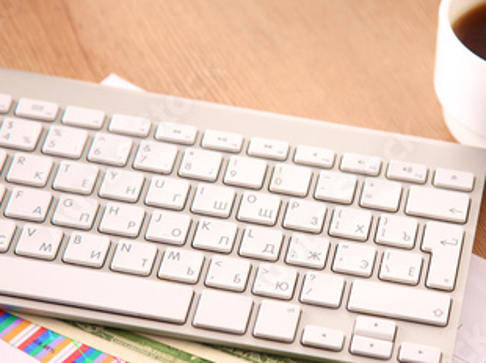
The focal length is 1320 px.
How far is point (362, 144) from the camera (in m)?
0.586
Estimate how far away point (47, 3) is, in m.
0.670
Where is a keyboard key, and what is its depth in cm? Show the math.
Position in the image: (398, 302)
Edges: (350, 294), (449, 310)
Size in pixels = √((449 - 350)² + (310 - 294)²) = 100 px
True size ≈ 4.1 cm
Depth = focal length × true size / size in pixels = 1320 × 4.1 / 100 = 54.1 cm
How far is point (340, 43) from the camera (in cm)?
65.9
